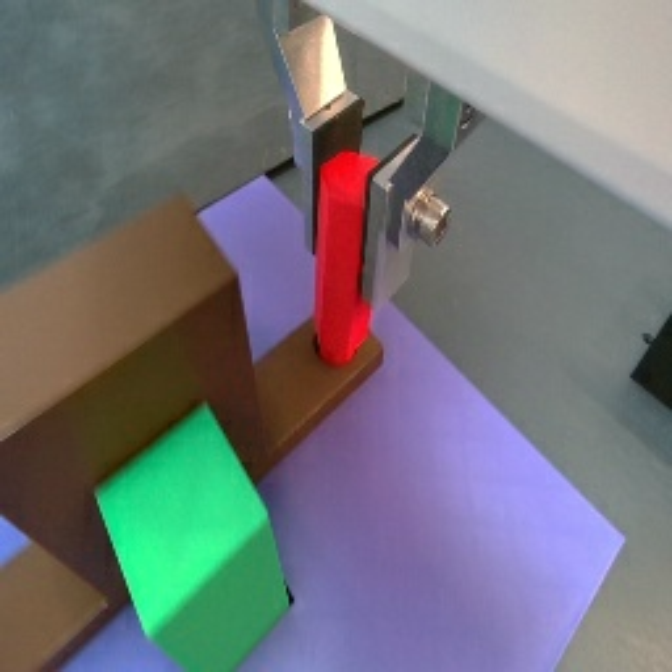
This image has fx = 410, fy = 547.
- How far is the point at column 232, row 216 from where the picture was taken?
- 23.8 centimetres.
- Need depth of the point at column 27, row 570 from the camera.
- 13.0 centimetres from the camera.
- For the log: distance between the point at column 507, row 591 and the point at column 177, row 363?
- That's roughly 11.6 centimetres.
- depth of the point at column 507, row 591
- About 13.2 centimetres.
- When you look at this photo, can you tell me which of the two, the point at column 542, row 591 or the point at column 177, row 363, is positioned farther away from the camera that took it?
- That would be the point at column 542, row 591.
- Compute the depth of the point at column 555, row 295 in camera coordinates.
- I'd estimate 27.6 centimetres.
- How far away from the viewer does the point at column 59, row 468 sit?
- I'd estimate 8.6 centimetres.
